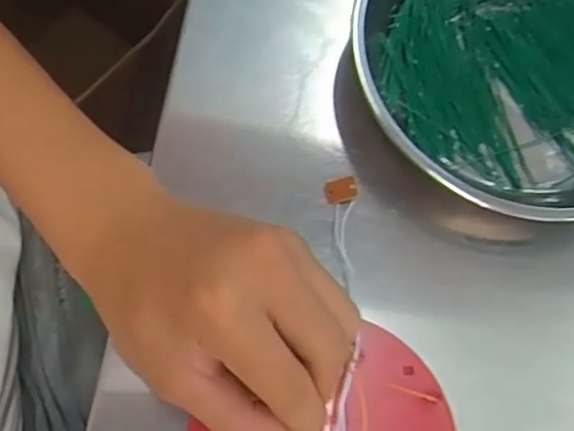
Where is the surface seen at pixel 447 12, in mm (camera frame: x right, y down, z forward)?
(95, -120, 378)

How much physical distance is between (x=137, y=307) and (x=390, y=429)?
5.21 inches

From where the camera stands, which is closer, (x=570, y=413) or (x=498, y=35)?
(x=570, y=413)

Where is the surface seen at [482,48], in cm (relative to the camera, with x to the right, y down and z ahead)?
(11.3, -9.7, 37.2)

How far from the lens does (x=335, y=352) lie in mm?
262

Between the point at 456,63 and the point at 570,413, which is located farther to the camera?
the point at 456,63

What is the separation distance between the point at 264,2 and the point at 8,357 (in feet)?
0.87

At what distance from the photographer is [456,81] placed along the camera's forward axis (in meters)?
0.36

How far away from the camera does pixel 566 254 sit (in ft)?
1.14

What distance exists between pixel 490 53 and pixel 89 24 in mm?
822

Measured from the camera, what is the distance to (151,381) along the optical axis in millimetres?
266

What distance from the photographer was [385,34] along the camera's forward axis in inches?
14.50

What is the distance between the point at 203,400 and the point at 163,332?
0.04 meters

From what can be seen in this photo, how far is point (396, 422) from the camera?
0.992 feet

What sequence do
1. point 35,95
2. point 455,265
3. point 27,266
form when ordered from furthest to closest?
point 27,266, point 455,265, point 35,95

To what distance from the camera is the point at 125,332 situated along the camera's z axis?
0.27 metres

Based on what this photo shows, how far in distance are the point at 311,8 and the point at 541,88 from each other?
14.2cm

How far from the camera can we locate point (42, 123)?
0.999 ft

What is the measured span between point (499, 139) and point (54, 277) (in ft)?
1.00

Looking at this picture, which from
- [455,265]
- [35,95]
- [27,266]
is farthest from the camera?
[27,266]

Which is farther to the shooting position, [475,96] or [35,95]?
[475,96]

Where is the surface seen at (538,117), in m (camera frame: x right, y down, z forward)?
(0.143, -0.056, 0.364)

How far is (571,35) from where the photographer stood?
0.37 meters
